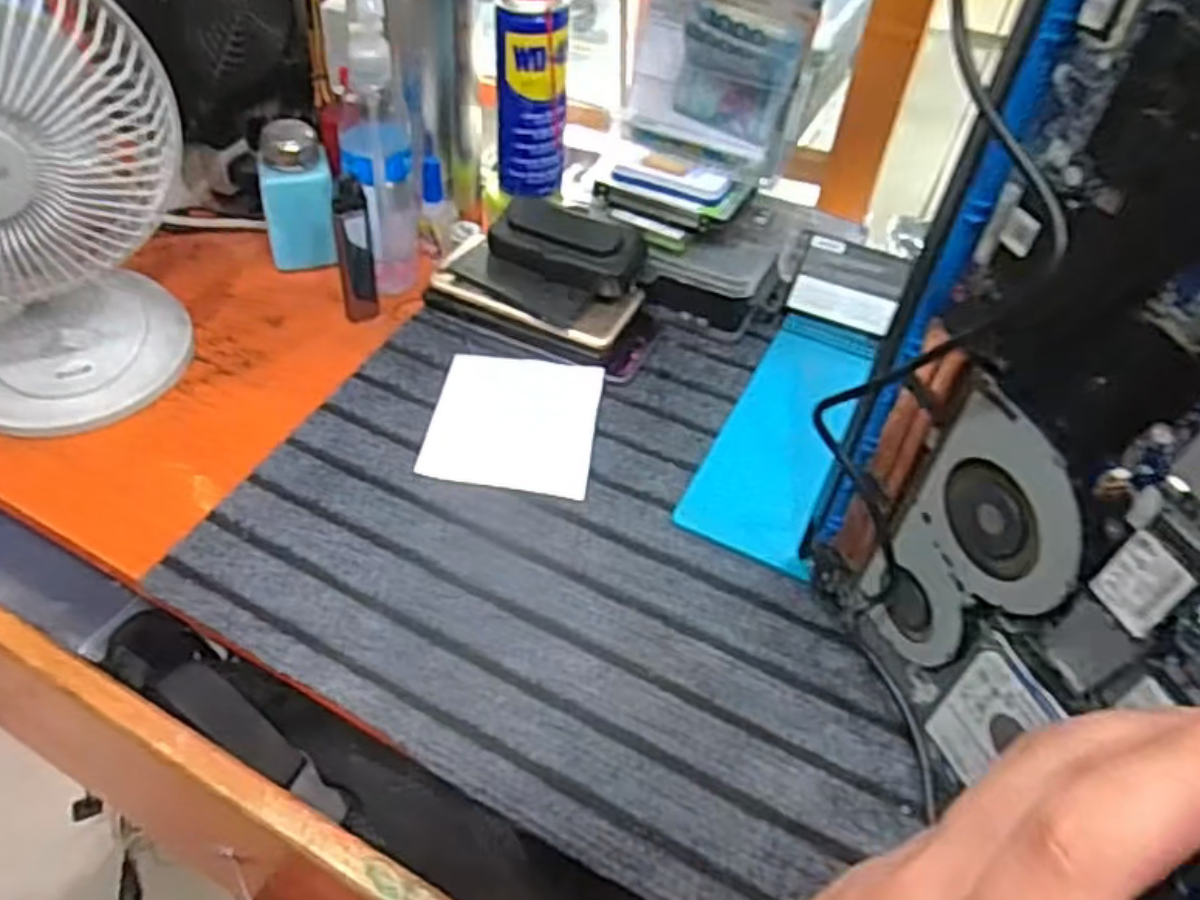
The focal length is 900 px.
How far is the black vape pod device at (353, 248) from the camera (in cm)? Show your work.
Endpoints: (345, 175), (364, 321)
Real size ~ 10.0 cm
Size in pixels = sqrt((364 - 345)**2 + (321 - 175)**2) = 147 px
Distance from the camera = focal length * real size / size in pixels = 900 * 10.0 / 147 = 61.2 cm
